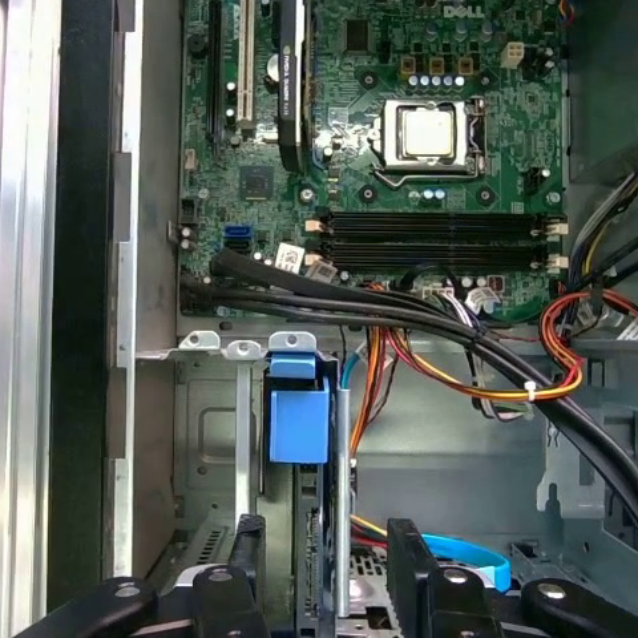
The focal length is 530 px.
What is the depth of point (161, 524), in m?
0.302
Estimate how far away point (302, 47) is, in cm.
27.3
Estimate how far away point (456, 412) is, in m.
0.350
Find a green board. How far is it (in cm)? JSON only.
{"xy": [448, 32], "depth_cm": 34.1}
